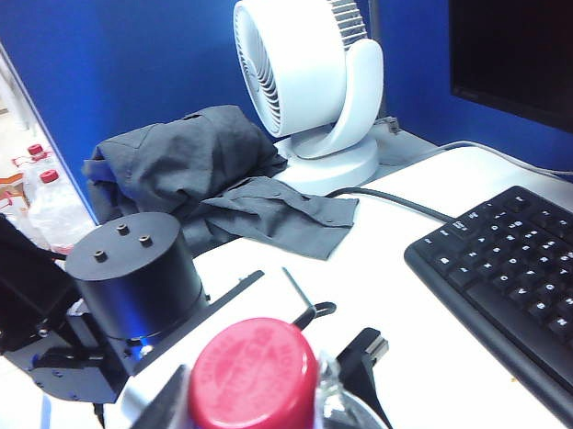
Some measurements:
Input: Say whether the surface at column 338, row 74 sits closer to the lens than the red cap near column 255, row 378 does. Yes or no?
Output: no
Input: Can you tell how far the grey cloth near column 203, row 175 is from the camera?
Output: 0.534 m
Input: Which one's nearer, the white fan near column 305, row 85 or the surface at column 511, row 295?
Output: the surface at column 511, row 295
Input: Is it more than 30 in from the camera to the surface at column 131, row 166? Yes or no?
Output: no
